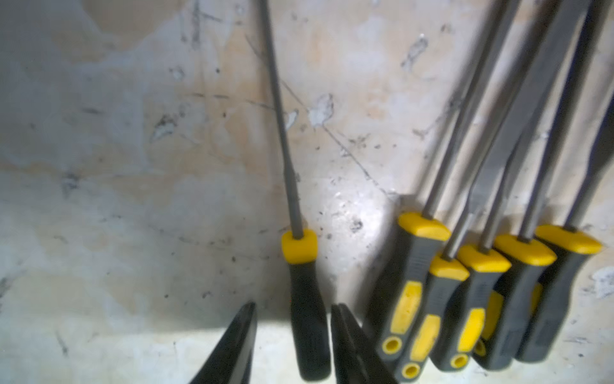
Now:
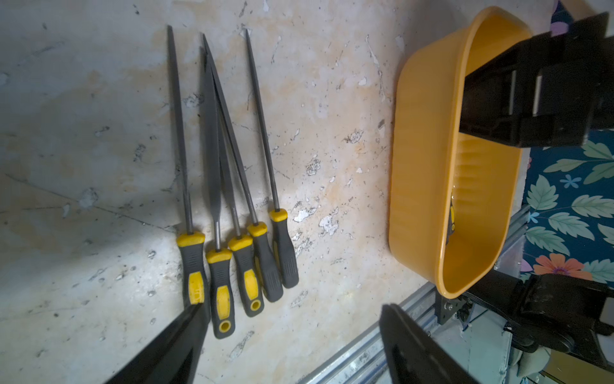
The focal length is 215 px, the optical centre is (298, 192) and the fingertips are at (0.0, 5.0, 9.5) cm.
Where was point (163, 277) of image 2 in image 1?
[354, 263]
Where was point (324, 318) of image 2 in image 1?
out of view
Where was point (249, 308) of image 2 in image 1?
[447, 360]
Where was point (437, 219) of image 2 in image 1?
out of view
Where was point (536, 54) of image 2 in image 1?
out of view
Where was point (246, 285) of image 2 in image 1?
[464, 329]
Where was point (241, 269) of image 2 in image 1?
[469, 302]
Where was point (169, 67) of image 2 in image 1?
out of view
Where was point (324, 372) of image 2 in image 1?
out of view
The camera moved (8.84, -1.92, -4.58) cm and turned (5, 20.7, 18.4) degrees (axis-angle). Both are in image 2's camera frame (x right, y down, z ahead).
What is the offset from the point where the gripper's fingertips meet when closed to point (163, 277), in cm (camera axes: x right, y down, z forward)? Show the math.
In image 1: (354, 263)
Lens distortion: small
Without the rotation = (354, 263) rotated by (-5, -20.7, -18.4) degrees = (299, 272)
Shift in x = 299 - 163 = 136 px
Pixels from centre = 299 - 298 = 1 px
Depth = (focal length * move right - pixels from centre * move ahead) / shift = (215 * 8.84 - 1 * (-4.58)) / 136 = (1900.6 - (-4.58)) / 136 = 1905.18 / 136 = 14.0 cm
Right of the camera ≈ -8.8 cm
Down from the camera ≈ 5.2 cm
Offset = (right, down, depth) - fingertips = (-8.8, 5.2, 14.0) - (0.0, 5.0, 9.5) = (-8.8, 0.2, 4.5) cm
Between the fingers? no
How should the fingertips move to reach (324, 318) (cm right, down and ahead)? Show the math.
In image 1: out of view, so can't triangulate
Estimated depth ≈ 22.5 cm
Right of the camera ≈ 2.8 cm
Down from the camera ≈ 12.3 cm
Offset = (right, down, depth) - fingertips = (2.8, 12.3, 22.5) - (0.0, 5.0, 9.5) = (2.8, 7.3, 13.0) cm
Between the fingers? no
